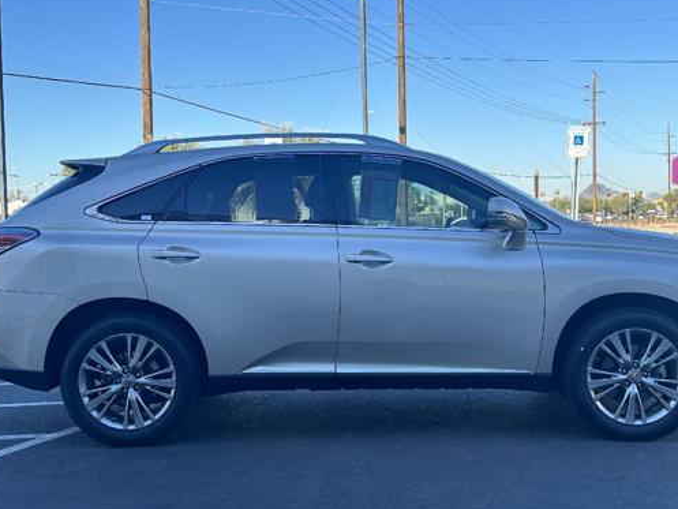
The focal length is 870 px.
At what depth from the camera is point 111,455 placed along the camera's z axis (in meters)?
5.34

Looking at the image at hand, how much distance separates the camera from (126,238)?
211 inches

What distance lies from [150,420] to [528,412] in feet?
8.91

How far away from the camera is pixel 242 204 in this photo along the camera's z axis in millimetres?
5466

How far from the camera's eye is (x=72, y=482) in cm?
481

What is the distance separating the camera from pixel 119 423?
5.42 metres

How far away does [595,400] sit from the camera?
17.4 feet

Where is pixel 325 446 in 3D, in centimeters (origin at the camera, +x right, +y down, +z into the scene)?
(-9, 121, 545)

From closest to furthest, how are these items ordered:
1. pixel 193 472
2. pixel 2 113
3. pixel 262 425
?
1. pixel 193 472
2. pixel 262 425
3. pixel 2 113

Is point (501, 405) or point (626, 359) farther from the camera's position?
point (501, 405)

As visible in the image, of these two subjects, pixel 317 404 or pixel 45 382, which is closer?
pixel 45 382

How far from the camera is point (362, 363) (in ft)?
17.4

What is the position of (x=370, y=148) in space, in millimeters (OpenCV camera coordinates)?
(202, -683, 5562)

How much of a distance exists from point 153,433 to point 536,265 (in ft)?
8.44

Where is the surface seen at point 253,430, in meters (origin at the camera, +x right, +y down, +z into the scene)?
(-0.58, 1.20, 5.92)

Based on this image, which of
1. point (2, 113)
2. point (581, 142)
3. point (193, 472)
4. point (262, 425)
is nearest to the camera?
point (193, 472)

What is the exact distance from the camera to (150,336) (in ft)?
17.4

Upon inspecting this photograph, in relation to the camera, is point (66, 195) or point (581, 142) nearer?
point (66, 195)

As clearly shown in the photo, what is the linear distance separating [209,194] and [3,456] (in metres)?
2.03

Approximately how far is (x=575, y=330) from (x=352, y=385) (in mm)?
1434

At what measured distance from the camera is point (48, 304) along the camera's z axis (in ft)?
17.5

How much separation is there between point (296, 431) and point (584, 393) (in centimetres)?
192

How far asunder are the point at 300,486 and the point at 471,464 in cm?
103
